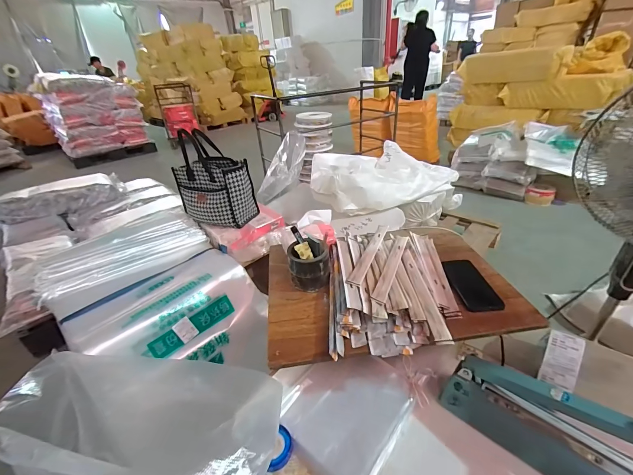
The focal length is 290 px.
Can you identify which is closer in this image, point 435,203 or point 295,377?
point 295,377

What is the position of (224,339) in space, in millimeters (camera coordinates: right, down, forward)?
(-304, 336, 968)

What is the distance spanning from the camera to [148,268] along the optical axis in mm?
1036

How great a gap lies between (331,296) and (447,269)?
299 mm

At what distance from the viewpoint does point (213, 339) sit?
0.956 m

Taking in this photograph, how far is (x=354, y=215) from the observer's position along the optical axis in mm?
1573

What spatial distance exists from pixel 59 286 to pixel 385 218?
1354 millimetres

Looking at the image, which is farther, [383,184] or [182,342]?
[383,184]

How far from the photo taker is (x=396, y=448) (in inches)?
21.01

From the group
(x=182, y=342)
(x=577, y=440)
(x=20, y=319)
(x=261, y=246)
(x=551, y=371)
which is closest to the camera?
(x=577, y=440)

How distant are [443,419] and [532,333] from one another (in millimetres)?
260

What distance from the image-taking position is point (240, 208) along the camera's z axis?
1164 mm

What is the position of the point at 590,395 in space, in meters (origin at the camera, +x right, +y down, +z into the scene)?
(0.552, 0.318, 0.589)

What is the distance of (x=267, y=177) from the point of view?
1.920 metres

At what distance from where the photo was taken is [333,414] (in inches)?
22.82

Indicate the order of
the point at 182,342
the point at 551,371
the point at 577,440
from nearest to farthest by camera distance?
the point at 577,440, the point at 551,371, the point at 182,342

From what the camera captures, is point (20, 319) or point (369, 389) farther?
point (20, 319)

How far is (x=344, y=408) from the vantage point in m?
0.585

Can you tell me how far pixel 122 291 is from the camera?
0.937 metres

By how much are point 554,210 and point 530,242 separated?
24.7 cm

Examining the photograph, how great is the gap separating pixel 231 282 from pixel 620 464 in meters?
0.973

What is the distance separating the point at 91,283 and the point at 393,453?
1.019m

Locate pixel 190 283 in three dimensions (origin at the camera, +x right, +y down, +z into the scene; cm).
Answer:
(-42.2, 15.4, 98.3)
